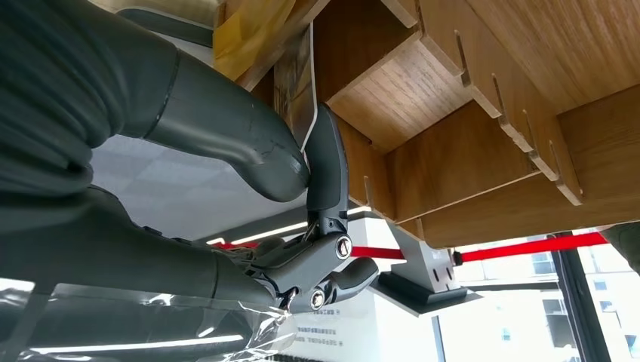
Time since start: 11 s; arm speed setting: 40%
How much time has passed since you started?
11 seconds have passed since the start.
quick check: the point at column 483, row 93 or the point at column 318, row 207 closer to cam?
The point at column 483, row 93
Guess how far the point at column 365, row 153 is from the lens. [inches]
8.4 in
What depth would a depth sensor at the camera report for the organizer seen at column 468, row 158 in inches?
7.1 in
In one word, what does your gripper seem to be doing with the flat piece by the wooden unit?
Grasping
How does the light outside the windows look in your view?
Very bright, washed out
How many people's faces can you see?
There are no faces in view.
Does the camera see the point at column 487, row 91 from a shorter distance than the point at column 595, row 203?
Yep
